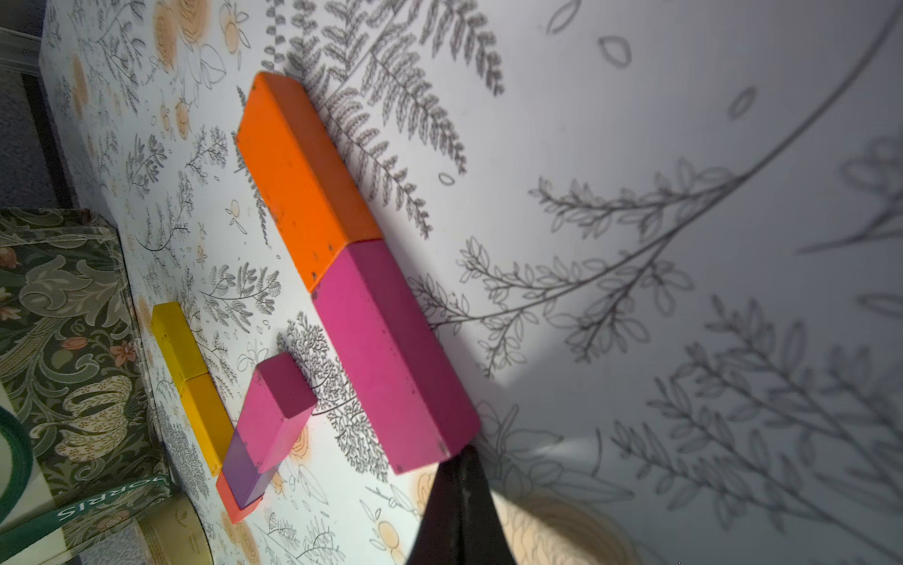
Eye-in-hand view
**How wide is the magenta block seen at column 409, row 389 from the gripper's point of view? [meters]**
0.029 meters

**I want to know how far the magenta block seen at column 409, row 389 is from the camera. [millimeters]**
83 millimeters

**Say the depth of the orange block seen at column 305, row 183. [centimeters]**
9.1 centimeters

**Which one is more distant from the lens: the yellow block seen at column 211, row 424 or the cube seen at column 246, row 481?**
the yellow block

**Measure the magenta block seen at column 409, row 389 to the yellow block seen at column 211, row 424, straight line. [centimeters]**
20.8 centimeters

